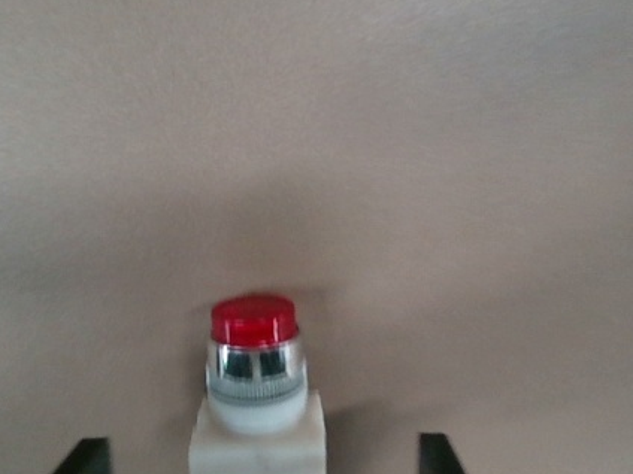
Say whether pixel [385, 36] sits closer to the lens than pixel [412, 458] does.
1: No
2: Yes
2
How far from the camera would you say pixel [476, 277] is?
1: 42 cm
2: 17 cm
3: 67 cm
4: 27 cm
2
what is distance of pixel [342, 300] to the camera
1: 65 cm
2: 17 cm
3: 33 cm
2
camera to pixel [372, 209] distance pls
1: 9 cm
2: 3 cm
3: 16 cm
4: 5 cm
3
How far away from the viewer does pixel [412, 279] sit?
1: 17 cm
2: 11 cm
1
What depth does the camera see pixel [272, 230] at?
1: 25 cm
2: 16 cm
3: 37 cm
2
